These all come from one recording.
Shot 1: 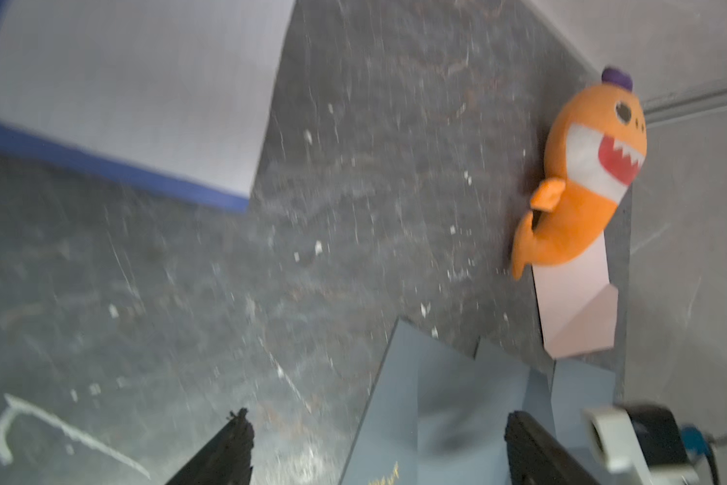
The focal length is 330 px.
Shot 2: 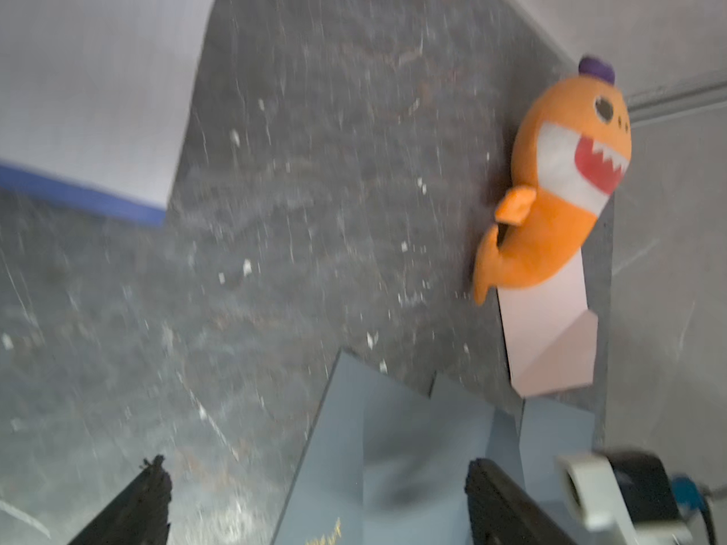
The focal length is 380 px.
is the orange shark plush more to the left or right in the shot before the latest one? right
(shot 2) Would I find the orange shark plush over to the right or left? right
